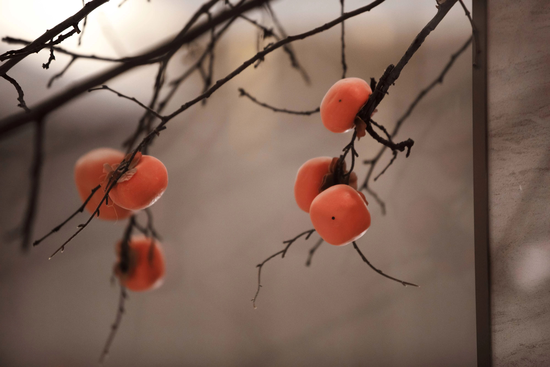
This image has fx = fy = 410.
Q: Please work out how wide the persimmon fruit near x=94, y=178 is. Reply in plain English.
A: Looks like 0.073 metres.
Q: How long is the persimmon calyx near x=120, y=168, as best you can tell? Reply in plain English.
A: Roughly 0.042 metres at its longest.
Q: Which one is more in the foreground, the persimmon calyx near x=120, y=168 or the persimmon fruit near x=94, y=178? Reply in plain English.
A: The nearer one is the persimmon calyx.
